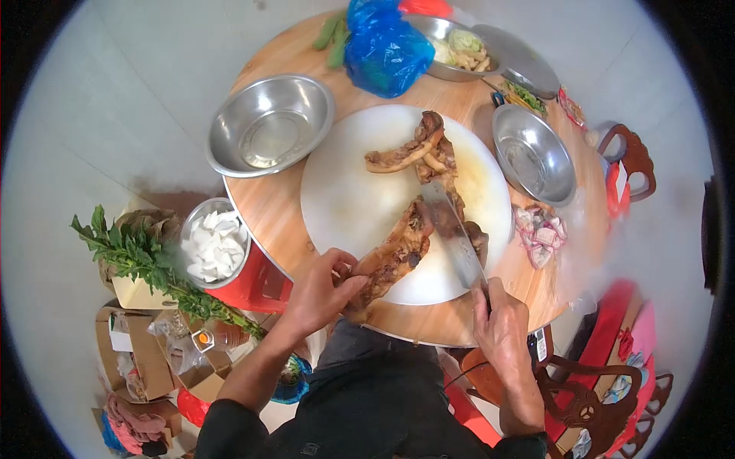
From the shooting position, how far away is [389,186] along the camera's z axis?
417mm

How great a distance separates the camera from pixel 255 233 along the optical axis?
1.398 ft

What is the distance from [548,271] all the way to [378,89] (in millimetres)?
597

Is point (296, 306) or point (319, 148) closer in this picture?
point (296, 306)

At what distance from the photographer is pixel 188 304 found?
65.6 cm

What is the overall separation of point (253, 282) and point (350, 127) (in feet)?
1.76

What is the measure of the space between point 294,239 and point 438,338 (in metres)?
0.32

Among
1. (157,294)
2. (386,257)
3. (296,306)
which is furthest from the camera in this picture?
(157,294)

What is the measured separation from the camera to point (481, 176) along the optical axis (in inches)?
17.32

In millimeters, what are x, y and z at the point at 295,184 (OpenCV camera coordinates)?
(-128, -100, 451)

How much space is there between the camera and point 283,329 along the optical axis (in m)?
0.28

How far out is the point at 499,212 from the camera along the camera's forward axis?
42.1cm

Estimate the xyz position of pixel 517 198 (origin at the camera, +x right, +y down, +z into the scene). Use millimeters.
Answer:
(372, -84, 460)

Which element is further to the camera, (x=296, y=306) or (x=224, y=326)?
(x=224, y=326)

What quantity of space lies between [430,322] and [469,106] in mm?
553

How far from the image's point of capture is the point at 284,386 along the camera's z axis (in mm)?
799

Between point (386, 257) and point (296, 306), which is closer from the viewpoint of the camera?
point (296, 306)

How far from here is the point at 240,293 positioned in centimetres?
66.5

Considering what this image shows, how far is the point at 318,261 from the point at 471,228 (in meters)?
0.26

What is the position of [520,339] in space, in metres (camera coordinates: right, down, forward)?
(0.216, 0.141, 0.239)

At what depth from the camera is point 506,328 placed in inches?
9.48

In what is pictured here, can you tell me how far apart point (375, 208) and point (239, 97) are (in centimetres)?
38.6

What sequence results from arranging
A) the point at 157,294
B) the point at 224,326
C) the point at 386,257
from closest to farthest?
the point at 386,257 → the point at 157,294 → the point at 224,326
